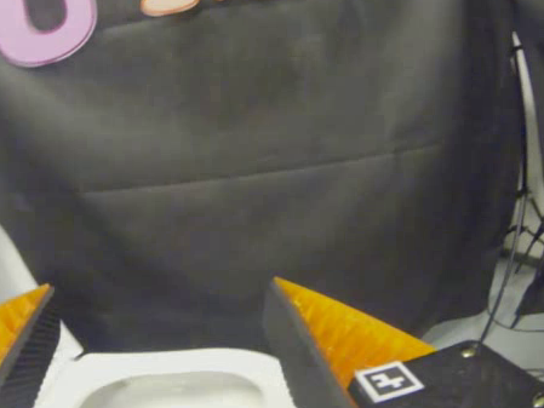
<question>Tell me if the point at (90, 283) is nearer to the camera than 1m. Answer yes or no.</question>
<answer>yes</answer>
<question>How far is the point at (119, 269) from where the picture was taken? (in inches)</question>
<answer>19.1</answer>
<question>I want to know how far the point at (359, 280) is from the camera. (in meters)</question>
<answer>0.534</answer>
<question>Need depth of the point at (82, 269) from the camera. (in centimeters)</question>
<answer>48.2</answer>
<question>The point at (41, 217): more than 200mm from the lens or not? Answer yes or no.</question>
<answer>yes</answer>
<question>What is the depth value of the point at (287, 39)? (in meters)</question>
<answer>0.448</answer>
